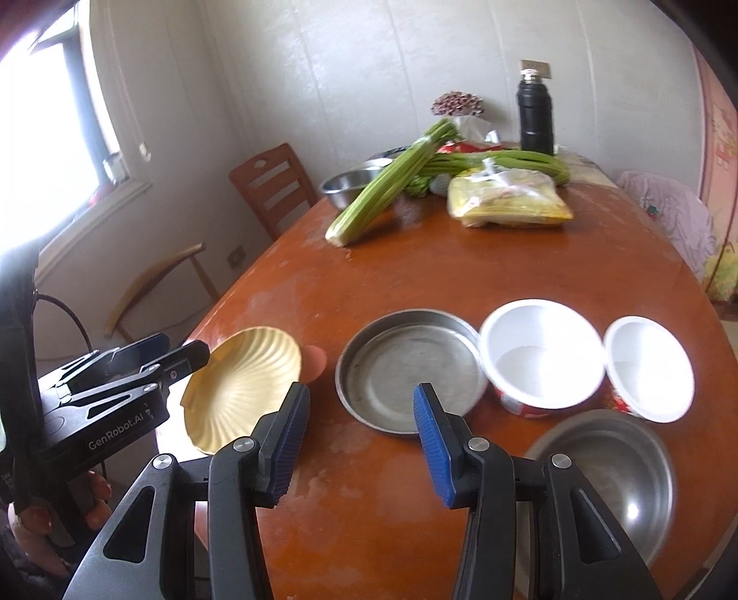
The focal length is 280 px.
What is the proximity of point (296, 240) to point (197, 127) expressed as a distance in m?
0.982

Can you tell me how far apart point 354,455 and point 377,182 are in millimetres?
426

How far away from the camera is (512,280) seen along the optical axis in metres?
0.327

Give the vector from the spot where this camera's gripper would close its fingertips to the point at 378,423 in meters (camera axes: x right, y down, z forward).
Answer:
(0.012, 0.056, 0.105)

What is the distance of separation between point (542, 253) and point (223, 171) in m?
1.345

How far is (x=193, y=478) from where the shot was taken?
0.202 ft

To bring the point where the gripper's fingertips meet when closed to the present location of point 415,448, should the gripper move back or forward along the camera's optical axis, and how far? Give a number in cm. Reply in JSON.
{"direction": "forward", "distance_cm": 8.1}

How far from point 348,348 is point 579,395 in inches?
8.29

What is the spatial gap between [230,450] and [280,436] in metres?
0.017

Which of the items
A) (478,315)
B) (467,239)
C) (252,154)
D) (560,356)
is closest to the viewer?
(560,356)

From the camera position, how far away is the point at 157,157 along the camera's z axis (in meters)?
0.764

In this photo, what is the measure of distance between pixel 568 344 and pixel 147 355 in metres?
0.354

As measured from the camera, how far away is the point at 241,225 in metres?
1.282

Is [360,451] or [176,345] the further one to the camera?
[176,345]

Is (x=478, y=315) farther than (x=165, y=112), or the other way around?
(x=165, y=112)

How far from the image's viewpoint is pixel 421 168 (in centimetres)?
52.2

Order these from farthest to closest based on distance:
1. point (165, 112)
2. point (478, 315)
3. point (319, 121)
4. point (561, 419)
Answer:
point (319, 121) → point (165, 112) → point (478, 315) → point (561, 419)

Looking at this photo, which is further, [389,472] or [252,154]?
[252,154]

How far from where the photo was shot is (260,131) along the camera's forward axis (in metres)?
1.149

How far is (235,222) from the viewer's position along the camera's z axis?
1.235 m

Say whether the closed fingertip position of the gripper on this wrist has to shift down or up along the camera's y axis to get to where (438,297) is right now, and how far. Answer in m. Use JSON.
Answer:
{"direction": "up", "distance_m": 0.058}

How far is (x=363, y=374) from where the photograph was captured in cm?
27.7

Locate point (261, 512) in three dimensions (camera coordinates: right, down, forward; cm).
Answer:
(-8.7, 16.8, 18.9)

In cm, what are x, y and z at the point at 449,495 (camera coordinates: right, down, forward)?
(2.3, 4.9, 6.4)

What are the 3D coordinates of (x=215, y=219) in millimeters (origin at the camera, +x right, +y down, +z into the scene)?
(-675, -437, 1123)

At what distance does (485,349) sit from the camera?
20.2 centimetres

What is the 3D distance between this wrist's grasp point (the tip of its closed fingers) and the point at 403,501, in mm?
118
